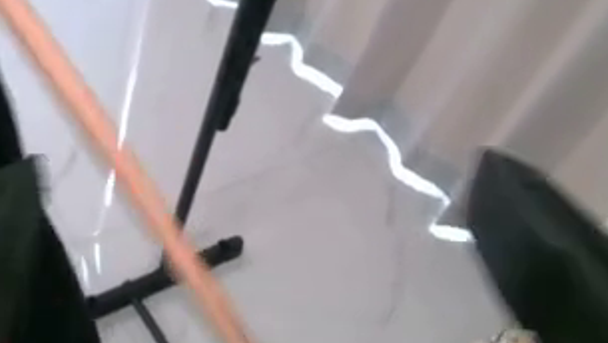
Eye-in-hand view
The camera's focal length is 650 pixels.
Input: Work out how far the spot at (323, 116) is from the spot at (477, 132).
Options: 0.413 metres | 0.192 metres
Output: 0.413 metres
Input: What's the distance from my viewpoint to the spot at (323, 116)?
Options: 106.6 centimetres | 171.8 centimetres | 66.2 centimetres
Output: 171.8 centimetres
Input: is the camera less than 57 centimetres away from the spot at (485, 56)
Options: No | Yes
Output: No
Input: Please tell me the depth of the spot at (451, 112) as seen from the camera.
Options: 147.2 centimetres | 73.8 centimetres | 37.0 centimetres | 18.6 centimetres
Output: 147.2 centimetres
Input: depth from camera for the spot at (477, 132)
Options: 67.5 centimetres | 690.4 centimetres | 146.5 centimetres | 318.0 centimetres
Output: 146.5 centimetres
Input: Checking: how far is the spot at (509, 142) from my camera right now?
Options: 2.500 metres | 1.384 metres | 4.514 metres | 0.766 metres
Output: 1.384 metres
